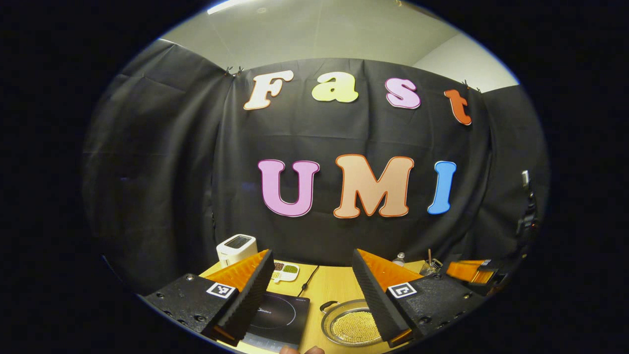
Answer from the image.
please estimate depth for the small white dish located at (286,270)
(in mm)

608 millimetres

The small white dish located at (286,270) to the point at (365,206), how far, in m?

0.495 metres

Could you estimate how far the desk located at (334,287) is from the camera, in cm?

50.7 centimetres

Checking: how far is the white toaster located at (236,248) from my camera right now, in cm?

55.6 centimetres

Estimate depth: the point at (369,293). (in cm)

7.8 centimetres

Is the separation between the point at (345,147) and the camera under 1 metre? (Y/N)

Y

